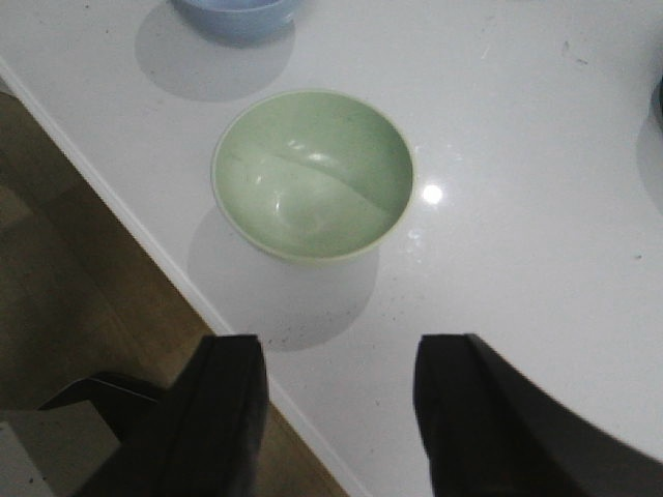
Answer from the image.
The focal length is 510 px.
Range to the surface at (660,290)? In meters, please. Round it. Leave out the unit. 0.37
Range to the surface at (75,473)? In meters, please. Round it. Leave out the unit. 0.68
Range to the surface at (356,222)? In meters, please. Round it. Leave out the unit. 0.37
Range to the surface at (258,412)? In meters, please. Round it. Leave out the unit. 0.10
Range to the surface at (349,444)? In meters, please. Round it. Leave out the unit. 0.32
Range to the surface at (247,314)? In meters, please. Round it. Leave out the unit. 0.35
